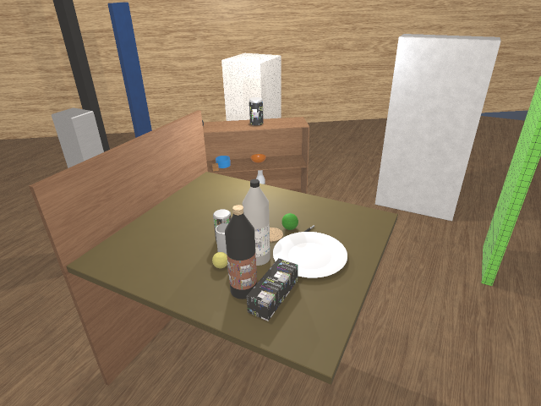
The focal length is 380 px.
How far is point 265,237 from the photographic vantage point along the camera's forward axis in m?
1.279

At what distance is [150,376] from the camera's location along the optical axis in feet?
5.617

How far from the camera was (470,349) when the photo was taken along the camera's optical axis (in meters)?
1.807

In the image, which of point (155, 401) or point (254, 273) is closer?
point (254, 273)

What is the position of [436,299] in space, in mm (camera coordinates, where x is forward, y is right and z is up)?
(2097, 926, -535)

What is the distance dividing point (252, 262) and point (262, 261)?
0.194m

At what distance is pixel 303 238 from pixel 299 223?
12.1cm

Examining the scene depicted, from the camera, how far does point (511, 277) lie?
2.240 meters

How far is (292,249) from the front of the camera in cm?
139.5

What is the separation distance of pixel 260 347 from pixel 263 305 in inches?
4.45

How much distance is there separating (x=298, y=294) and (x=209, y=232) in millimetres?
490

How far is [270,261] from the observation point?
1.344 meters

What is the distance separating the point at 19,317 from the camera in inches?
80.02

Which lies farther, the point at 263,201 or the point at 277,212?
the point at 277,212

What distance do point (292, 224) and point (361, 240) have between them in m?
0.269

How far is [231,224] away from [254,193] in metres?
0.172

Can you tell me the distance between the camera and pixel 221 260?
4.217ft

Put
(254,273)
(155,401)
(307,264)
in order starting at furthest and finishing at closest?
(155,401), (307,264), (254,273)

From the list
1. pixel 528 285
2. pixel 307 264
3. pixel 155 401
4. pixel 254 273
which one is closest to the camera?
pixel 254 273

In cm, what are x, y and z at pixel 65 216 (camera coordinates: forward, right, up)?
(129.7, -70.6, -4.5)

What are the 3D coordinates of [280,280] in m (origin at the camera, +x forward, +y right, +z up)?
(1.158, 0.030, -0.238)

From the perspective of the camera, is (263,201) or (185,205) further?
(185,205)

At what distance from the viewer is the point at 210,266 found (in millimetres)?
1330
